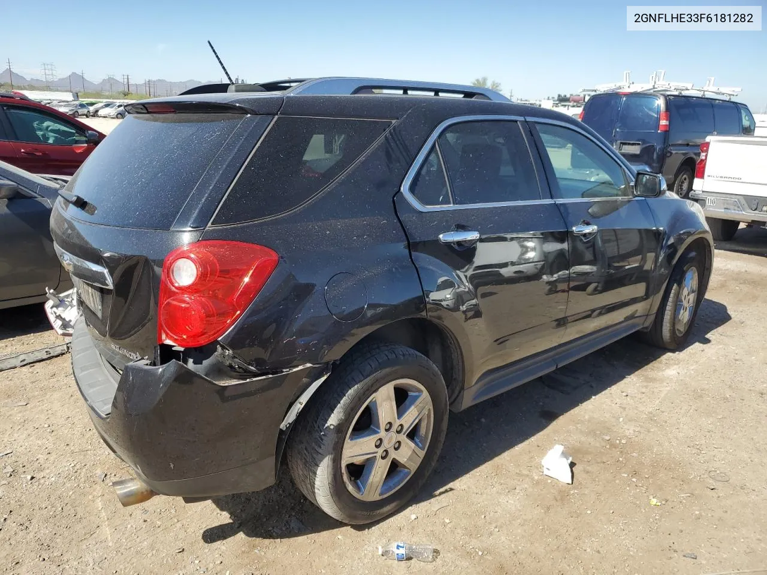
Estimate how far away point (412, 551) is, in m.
2.455
